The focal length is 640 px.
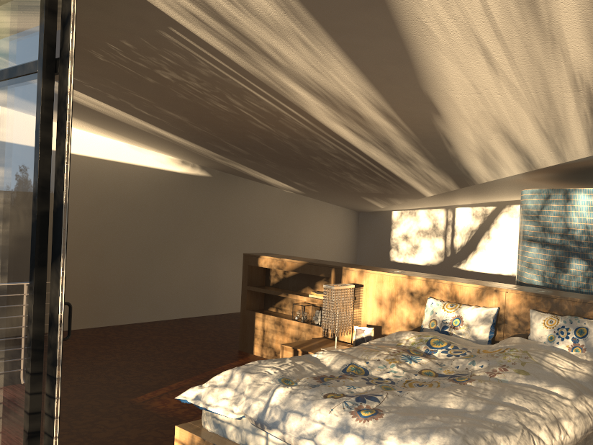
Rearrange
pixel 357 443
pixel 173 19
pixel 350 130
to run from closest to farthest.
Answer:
1. pixel 357 443
2. pixel 173 19
3. pixel 350 130

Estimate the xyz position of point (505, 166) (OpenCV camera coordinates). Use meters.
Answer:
(1.77, -0.47, 5.27)

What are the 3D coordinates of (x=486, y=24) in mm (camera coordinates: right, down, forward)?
(821, -856, 2688)

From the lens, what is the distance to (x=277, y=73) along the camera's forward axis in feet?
12.8

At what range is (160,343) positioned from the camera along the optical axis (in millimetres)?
6631

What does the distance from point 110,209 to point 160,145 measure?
91cm

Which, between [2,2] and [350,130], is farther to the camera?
[350,130]

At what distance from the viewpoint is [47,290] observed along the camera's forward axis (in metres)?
2.89

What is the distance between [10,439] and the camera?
3002 mm

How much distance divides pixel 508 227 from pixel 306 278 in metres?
3.59

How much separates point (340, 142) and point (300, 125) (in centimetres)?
49

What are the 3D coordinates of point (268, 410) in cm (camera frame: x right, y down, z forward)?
(-13, 88, 299)

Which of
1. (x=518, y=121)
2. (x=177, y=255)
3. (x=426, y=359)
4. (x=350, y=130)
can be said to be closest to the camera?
(x=426, y=359)

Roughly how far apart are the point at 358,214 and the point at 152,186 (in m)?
3.73

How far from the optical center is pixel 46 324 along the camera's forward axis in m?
2.89

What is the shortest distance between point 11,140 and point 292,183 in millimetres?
5479

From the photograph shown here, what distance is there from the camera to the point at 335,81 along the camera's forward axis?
3.84m

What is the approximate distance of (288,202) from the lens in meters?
9.20

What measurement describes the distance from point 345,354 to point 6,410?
175cm

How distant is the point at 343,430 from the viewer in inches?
106

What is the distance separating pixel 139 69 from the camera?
4357 millimetres

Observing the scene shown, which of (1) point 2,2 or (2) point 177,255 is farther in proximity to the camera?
(2) point 177,255

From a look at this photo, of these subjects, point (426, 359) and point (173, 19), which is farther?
point (426, 359)
